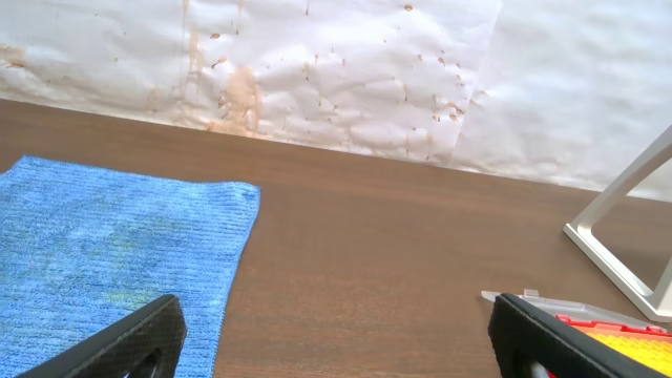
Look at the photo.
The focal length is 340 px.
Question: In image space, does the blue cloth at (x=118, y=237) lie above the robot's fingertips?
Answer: Yes.

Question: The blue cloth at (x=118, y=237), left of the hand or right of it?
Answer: Left, judging by the image.

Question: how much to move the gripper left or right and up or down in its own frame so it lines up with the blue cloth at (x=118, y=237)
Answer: Go 22.4 cm left and 12.0 cm down.

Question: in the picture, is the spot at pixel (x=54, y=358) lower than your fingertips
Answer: Yes.

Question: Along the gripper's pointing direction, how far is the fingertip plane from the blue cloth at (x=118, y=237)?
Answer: 19.7 cm forward.

